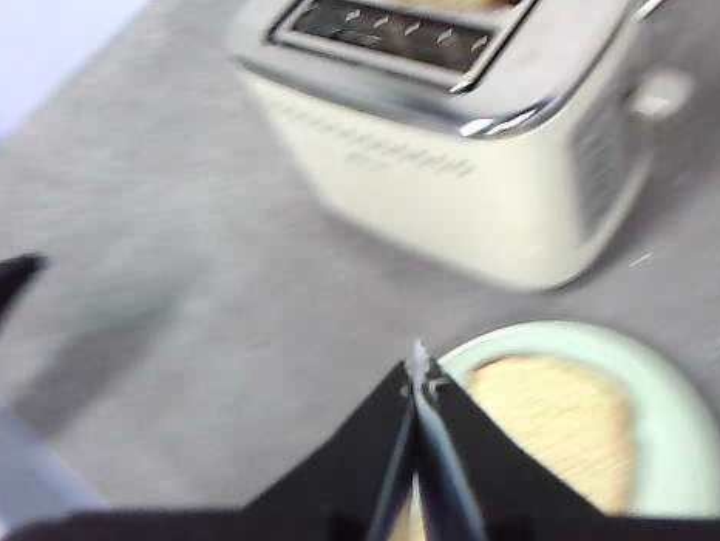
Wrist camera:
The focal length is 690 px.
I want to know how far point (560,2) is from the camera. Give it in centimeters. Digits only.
36.8

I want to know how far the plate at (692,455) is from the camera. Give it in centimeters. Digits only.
38.2

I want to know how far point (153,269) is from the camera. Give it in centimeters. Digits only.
64.2

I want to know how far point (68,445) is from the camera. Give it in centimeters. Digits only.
57.1

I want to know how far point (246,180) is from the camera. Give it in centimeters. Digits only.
66.3

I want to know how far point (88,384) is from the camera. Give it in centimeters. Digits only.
59.7

